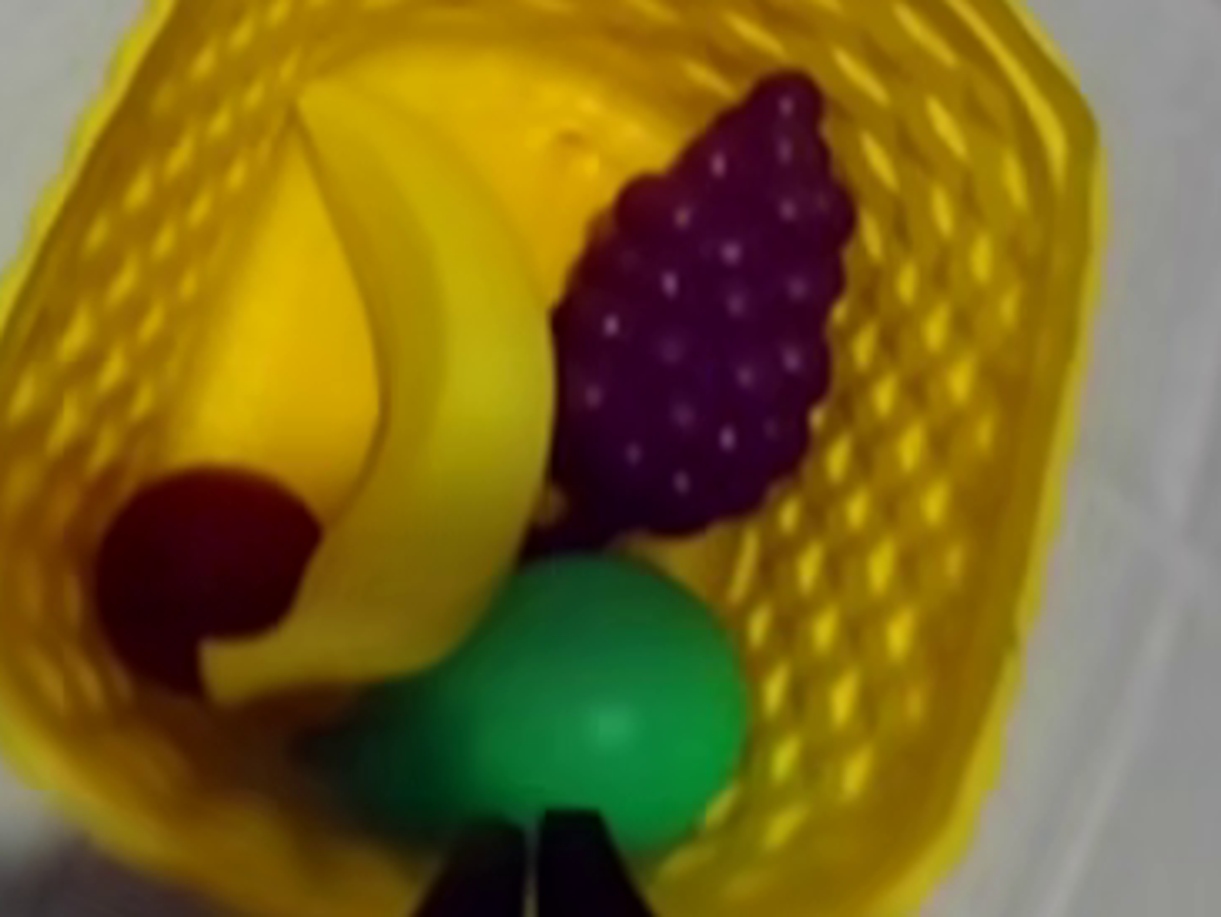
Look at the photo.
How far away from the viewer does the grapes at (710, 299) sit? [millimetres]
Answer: roughly 267 millimetres
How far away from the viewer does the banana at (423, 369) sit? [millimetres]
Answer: roughly 265 millimetres
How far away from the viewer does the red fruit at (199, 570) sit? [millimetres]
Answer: roughly 236 millimetres
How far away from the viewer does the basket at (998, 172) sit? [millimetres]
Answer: roughly 259 millimetres
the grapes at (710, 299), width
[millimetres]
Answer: roughly 57 millimetres
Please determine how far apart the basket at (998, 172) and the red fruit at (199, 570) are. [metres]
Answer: roughly 0.183 metres
